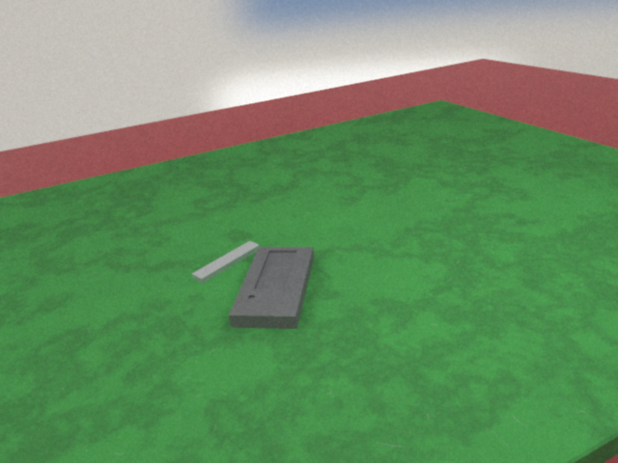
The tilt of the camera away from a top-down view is 61°.
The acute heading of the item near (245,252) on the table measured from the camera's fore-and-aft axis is 44°.
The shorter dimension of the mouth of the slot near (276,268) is 4 cm.
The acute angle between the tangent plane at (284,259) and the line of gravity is 90°.
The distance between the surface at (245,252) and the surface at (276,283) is 10 cm.
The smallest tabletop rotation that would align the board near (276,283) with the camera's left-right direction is 82°.
